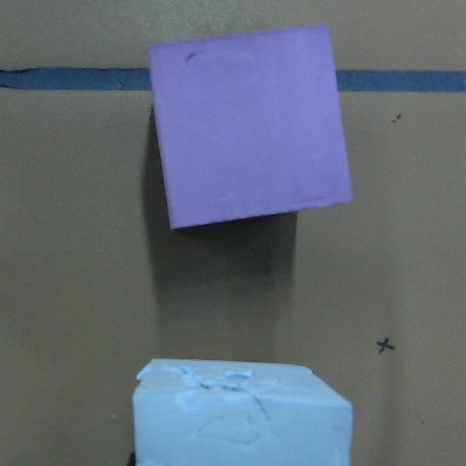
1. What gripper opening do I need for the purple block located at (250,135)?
6.0 centimeters.
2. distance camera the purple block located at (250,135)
14.7 centimeters.
